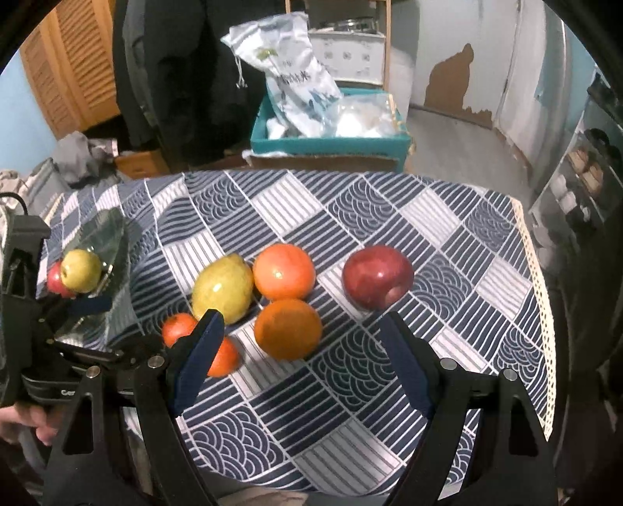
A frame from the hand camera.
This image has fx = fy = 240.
What depth does the camera see the surface at column 482, row 243 at (inches)? Tell me briefly. -> Depth: 10.7 in.
From the camera, how far is the surface at column 360, row 240 (inches)? Tell me briefly. -> 11.9 in from the camera.
What is the true 3D distance from the surface at column 226, row 199 to the red apple at column 376, row 277 (inches)? Answer in a sentence. -> My estimate is 9.6 in.
From where this photo was taken, how far away is the red apple at column 376, row 277 (inches)? Tell me briefly. -> Estimated at 8.3 in.
Is the camera closer to the surface at column 181, row 65 than to the surface at column 437, row 334? (yes/no) -> no
How far back from the lens is the surface at column 222, row 174 (inches)? Tell me briefly. -> Roughly 14.1 in.
Depth comparison between the surface at column 226, row 199 and the surface at column 239, row 103: which is farther? Answer in a sentence. -> The surface at column 239, row 103 is the farther one.
